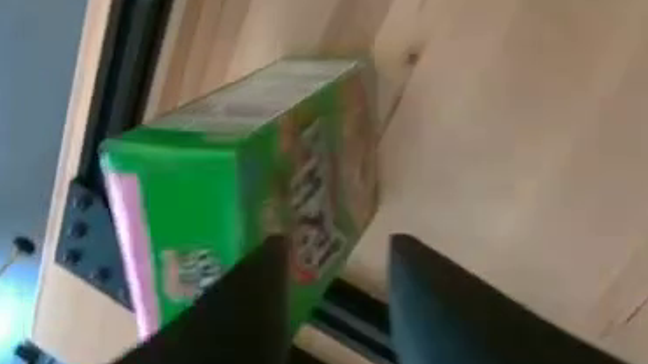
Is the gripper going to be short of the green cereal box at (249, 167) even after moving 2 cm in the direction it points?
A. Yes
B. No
A

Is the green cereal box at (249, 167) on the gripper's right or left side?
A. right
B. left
B

